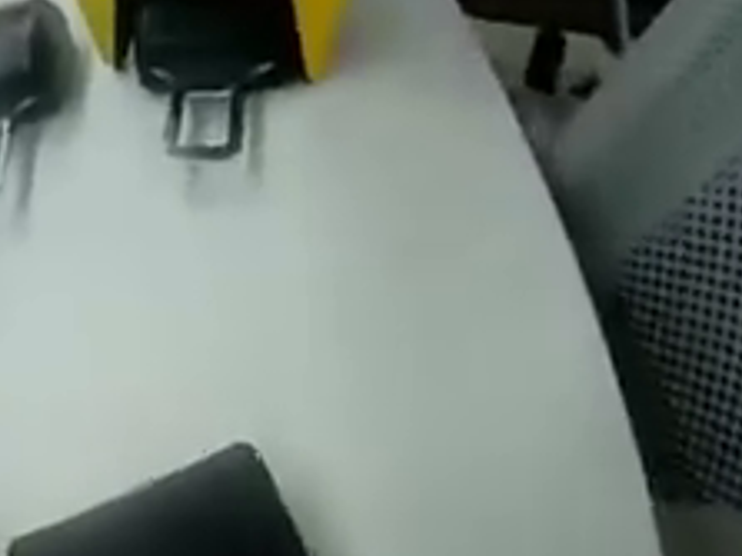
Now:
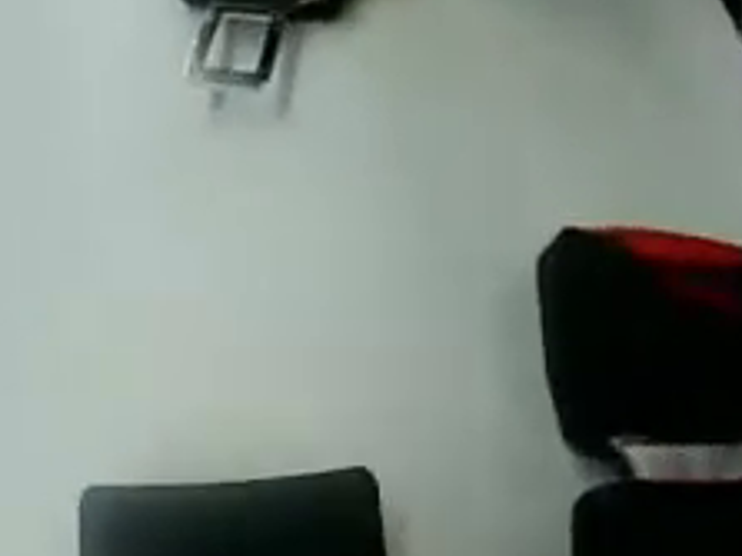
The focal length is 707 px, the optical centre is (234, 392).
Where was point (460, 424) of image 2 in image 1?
[57, 476]
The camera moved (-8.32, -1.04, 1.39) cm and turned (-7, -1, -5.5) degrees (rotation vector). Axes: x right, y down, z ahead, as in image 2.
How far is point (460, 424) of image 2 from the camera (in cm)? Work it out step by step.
Same point in image 1: (57, 476)
Lens distortion: too large to triangulate
Depth ≈ 13.9 cm
